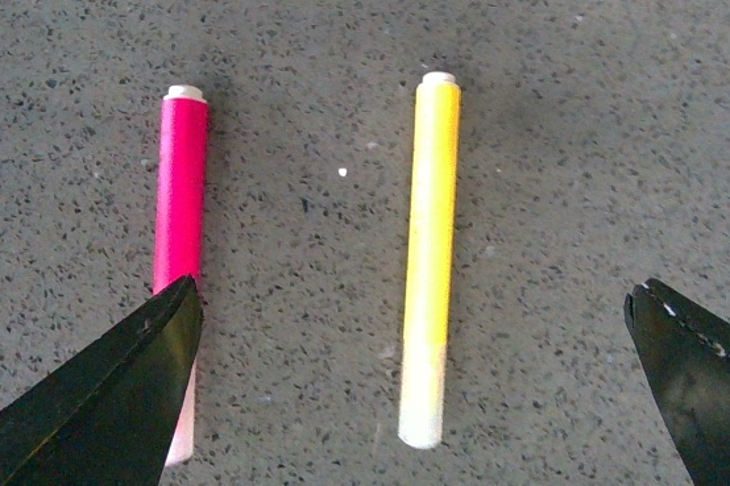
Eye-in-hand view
depth at the pink pen - 187mm
the yellow marker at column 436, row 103 along-axis distance ahead of gripper - 99mm
gripper lateral delta to the yellow marker - 18mm right
sideways offset of the pink pen from fingertips - 72mm left
